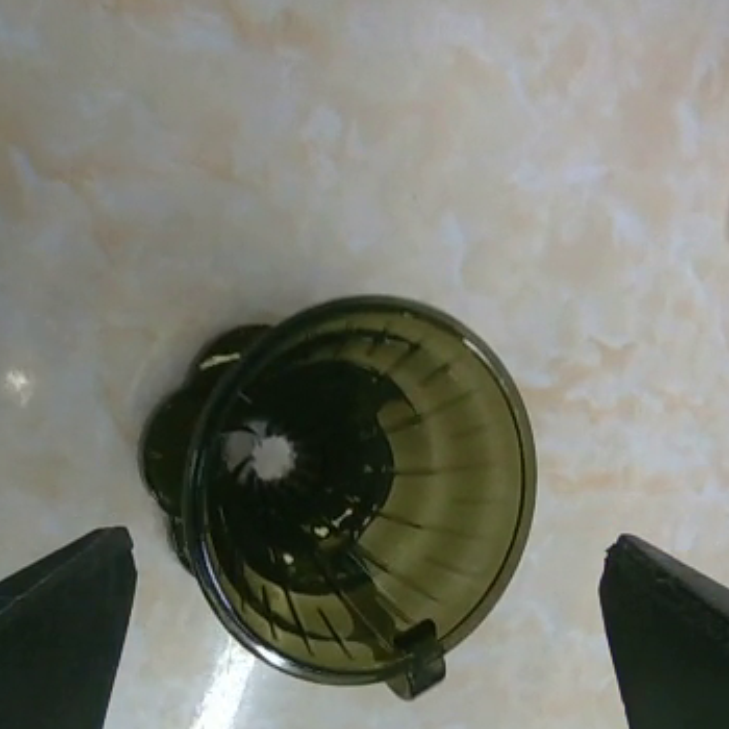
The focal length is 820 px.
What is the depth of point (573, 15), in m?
0.329
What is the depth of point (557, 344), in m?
0.344
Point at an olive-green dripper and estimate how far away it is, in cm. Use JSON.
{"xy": [338, 461], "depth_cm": 29.6}
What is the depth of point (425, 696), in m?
0.334
